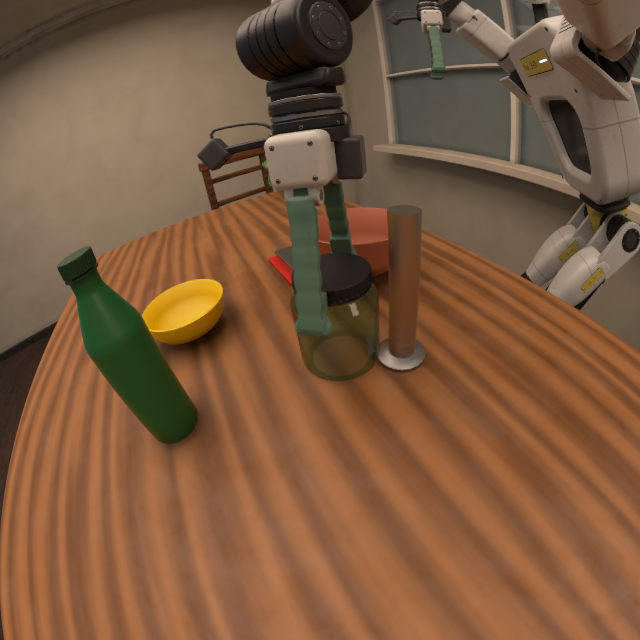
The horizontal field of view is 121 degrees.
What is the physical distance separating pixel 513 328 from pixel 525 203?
1.75 meters

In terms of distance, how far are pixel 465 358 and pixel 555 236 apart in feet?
2.75

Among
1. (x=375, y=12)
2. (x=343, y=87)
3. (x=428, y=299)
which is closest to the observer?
(x=428, y=299)

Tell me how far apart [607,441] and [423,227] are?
263.9 centimetres

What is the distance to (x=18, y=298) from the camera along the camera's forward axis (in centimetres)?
197.1

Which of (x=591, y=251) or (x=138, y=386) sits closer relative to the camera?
(x=138, y=386)

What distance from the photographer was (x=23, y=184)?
156.5cm

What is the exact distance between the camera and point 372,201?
3112mm

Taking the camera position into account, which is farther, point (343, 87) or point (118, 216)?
point (343, 87)

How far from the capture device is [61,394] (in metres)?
0.37

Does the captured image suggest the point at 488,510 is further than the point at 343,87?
No

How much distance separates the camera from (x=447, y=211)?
87.39 inches

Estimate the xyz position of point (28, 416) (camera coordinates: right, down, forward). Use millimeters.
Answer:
(-502, 166, 329)

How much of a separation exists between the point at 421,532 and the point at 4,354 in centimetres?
398.5

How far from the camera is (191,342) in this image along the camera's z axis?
43.6 centimetres

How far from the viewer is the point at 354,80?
2380mm

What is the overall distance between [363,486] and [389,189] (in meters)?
2.98

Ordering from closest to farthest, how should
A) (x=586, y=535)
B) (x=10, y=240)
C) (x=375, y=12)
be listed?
(x=586, y=535) < (x=375, y=12) < (x=10, y=240)

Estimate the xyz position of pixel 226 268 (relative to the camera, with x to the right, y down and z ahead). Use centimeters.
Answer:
(-20.2, -11.1, 62.8)

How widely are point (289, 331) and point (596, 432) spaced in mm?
417

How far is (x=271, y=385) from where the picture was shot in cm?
35.0

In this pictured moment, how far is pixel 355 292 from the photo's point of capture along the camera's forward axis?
0.28 meters

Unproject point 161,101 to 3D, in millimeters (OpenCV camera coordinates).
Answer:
(-1370, -1889, 1885)
